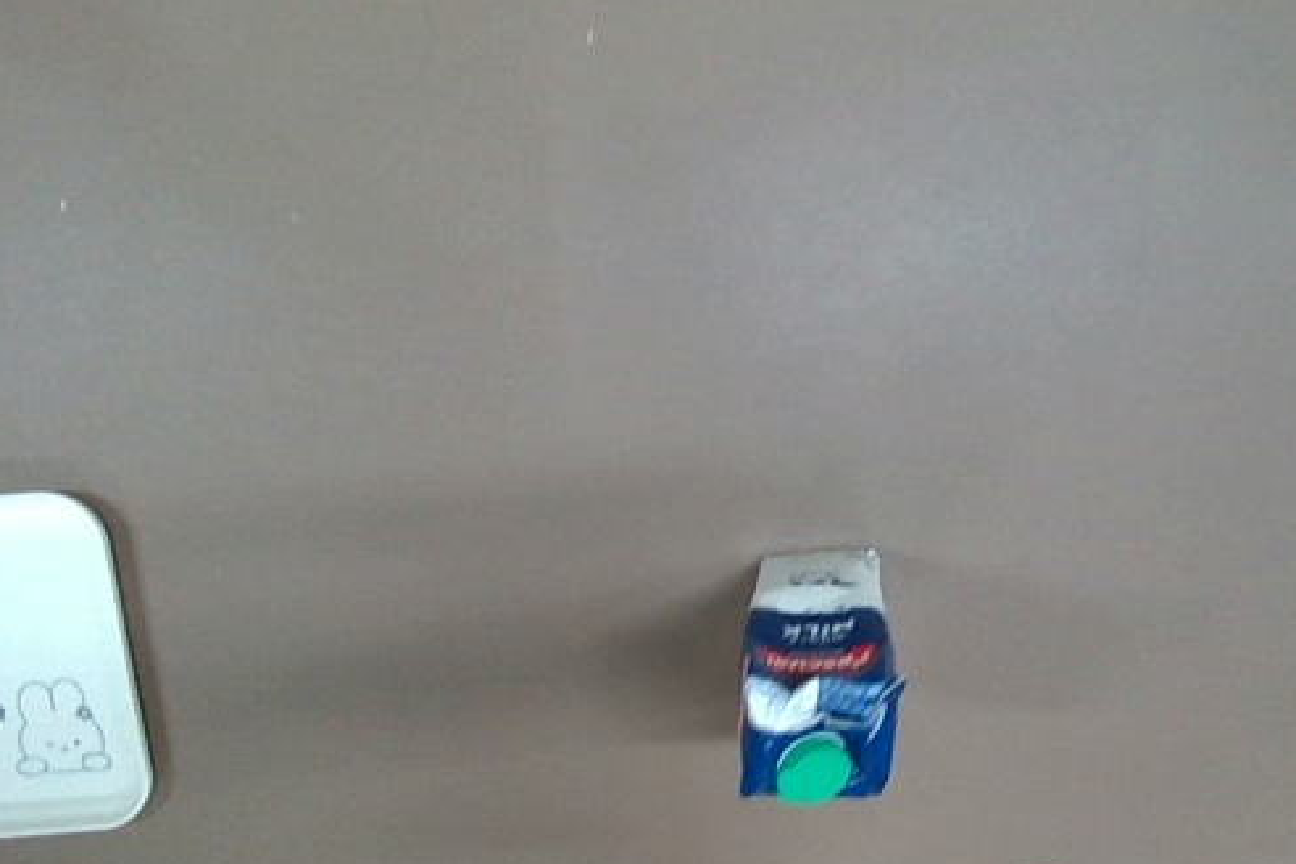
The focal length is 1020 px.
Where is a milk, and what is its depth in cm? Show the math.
Position in the image: (820, 709)
Edges: (741, 675), (899, 675)
Size in pixels = 899 - 741 = 158 px
True size ≈ 7.1 cm
Distance = focal length × true size / size in pixels = 1020 × 7.1 / 158 = 45.8 cm
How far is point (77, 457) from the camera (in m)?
0.615
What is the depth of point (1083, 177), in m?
0.595
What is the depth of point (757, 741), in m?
0.454
